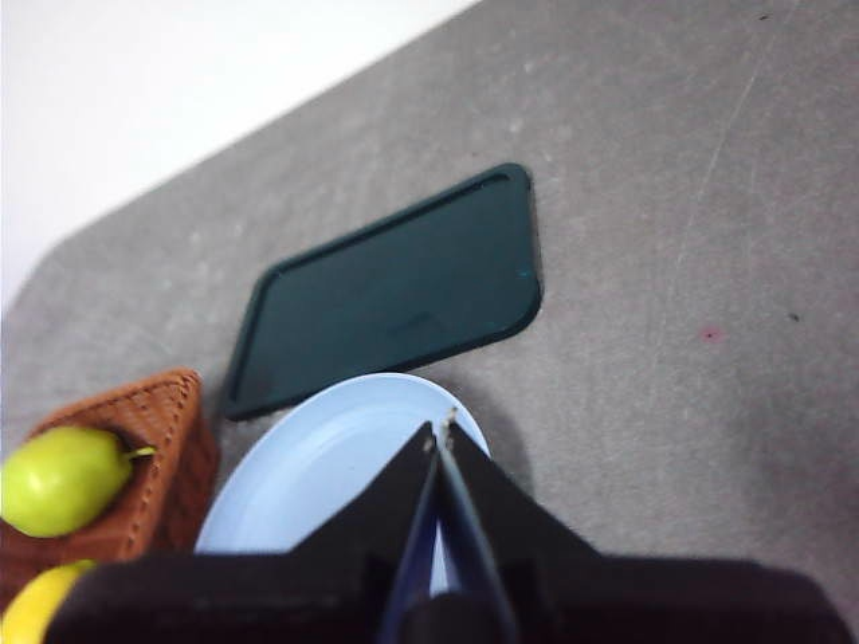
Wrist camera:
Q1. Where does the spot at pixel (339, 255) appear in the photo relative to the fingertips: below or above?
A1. Above.

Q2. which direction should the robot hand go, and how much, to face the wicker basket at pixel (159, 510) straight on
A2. Left by 167 mm / down by 163 mm.

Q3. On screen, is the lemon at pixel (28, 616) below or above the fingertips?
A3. Below.

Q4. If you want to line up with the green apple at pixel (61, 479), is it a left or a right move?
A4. Left.

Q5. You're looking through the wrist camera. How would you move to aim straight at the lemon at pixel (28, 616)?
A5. Left by 224 mm / down by 197 mm.

